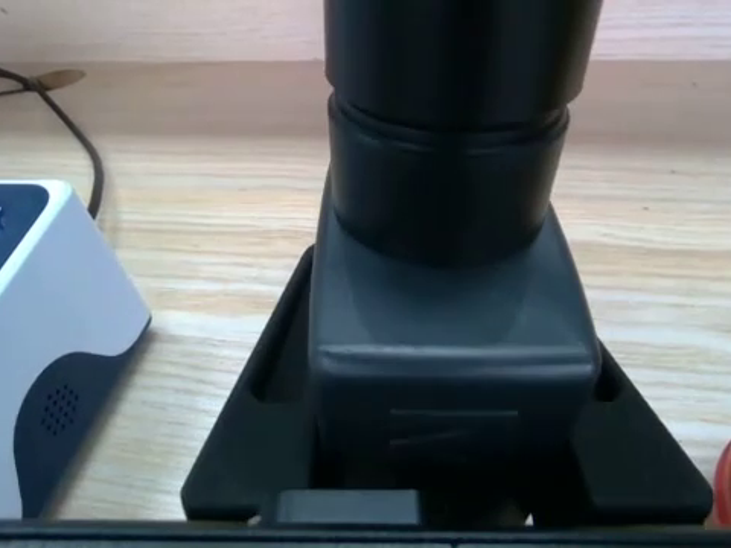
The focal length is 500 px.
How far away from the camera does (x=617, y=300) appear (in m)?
0.20

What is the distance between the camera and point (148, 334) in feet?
0.69

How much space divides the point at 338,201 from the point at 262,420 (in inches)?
1.39

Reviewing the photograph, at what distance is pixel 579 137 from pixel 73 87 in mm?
400

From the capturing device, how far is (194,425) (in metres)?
0.18

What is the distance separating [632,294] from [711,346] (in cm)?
3.4

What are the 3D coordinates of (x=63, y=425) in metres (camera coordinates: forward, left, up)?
(0.158, 0.094, -0.047)

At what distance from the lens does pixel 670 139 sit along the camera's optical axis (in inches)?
11.16

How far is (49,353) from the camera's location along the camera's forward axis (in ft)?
0.50

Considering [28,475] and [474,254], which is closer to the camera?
[474,254]

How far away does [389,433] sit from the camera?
2.65 inches

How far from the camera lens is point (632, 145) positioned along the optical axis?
0.28 metres

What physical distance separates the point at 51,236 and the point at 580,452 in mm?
157

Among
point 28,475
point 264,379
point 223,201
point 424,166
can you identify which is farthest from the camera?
point 223,201

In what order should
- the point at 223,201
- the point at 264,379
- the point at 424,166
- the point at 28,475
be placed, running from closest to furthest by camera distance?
the point at 424,166, the point at 264,379, the point at 28,475, the point at 223,201

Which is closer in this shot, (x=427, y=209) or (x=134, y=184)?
(x=427, y=209)

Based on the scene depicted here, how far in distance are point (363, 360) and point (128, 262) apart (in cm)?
22.0

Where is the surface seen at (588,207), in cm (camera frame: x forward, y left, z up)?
(24.6, -11.1, 3.3)

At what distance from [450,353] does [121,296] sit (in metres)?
0.16

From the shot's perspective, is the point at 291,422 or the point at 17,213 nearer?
the point at 291,422

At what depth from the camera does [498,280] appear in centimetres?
7.0

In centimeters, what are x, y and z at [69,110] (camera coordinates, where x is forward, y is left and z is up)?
(39.1, 22.9, 12.7)

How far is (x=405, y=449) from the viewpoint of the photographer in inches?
2.74
